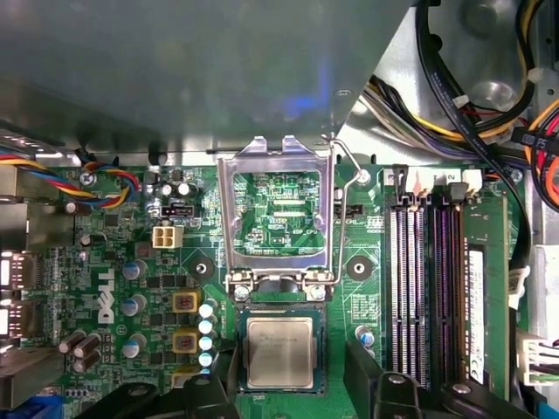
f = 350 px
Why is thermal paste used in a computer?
It fills tiny gaps so heat passes more easily from the processor to its cooler.
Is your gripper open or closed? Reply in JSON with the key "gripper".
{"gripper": "open"}
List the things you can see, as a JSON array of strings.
["motherboard", "processor", "metal processor retention frame", "memory slots", "memory module", "capacitors", "cables", "metal case panel", "black gripper fingers"]
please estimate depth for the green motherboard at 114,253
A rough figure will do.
7 in
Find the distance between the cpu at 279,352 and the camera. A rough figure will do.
6 in
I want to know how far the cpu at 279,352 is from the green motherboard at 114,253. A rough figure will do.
4 in
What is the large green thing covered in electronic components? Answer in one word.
Motherboard
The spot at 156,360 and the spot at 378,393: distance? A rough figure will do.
4 in
